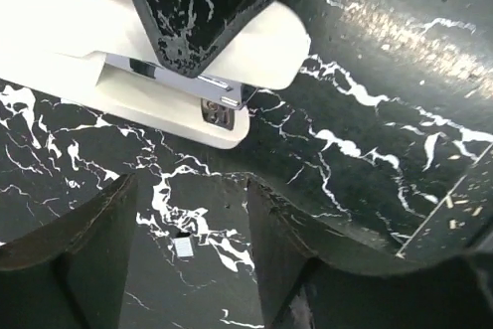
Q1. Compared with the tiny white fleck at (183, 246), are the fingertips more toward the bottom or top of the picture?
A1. The fingertips are closer to the top edge than the tiny white fleck at (183, 246).

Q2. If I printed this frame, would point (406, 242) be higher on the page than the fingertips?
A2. No.

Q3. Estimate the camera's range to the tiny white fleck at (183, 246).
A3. Depth: 28.3 cm.

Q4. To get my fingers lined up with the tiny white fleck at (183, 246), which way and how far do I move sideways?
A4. It's 0.7 cm to the left.

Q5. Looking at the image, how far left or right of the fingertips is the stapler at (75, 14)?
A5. Estimate: 3.1 cm to the left.

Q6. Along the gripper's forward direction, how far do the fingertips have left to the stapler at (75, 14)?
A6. 1.3 cm along the approach axis.

